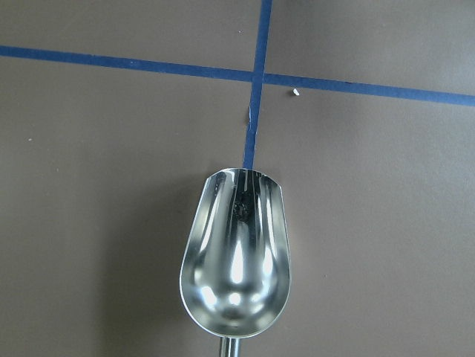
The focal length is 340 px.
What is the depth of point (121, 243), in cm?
33.8
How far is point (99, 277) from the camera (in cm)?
34.0
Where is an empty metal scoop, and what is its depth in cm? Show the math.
Location: (235, 256)
Endpoints: (227, 337), (250, 170)
Span in the image = √((250 − 227)² + (337 − 170)²) = 169 px
Physical span ≈ 15.1 cm
Distance from the camera = focal length × physical span ÷ span in the image = 340 × 15.1 ÷ 169 = 30.4 cm
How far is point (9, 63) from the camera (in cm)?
33.2
